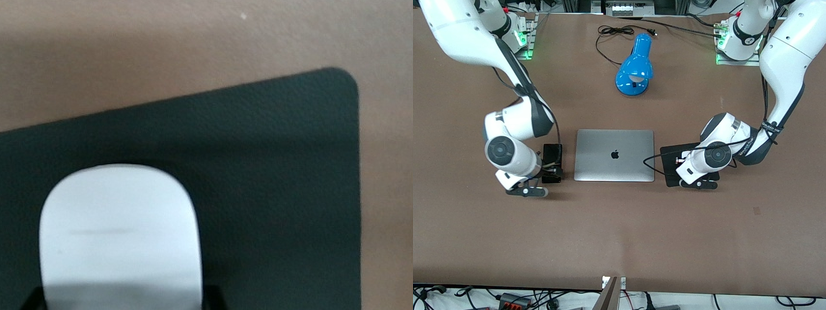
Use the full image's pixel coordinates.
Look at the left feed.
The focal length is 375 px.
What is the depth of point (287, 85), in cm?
13.2
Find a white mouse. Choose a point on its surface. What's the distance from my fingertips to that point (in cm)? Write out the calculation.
Where the fingertips would meet: pixel (128, 302), depth ~ 16.4 cm
White mouse: pixel (120, 262), depth ~ 13.6 cm
Ahead = object depth - fingertip depth = 13.6 - 16.4 = -2.8 cm
Right of the fingertips ~ -0.1 cm
Down from the fingertips ~ -2.5 cm
Total distance = sqrt(ahead**2 + right**2 + down**2) = sqrt((-2.8)**2 + (-0.1)**2 + (-2.5)**2) = 3.8 cm
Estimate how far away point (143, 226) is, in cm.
13.3
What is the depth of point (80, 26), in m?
0.125
